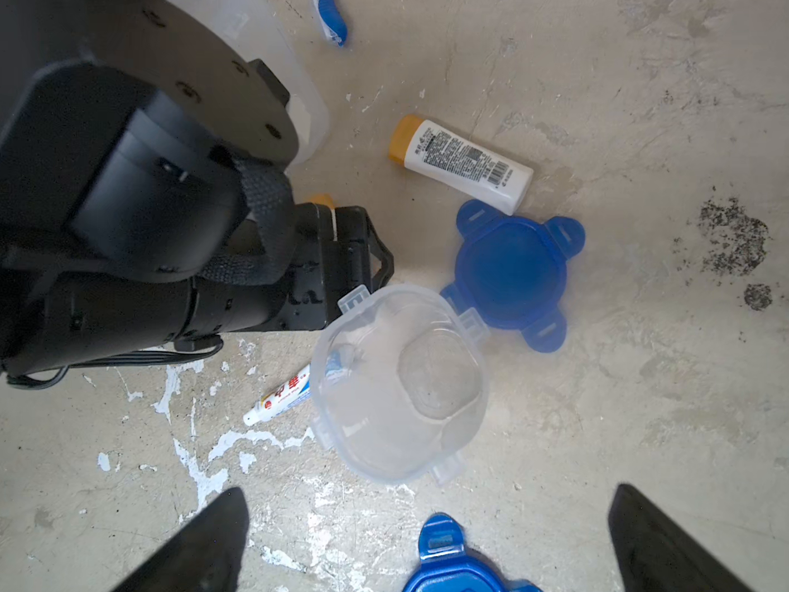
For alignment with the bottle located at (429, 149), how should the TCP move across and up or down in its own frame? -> 0.1 cm to the right and 4.9 cm up
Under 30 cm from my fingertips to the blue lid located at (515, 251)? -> yes
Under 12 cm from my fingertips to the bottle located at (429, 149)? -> no
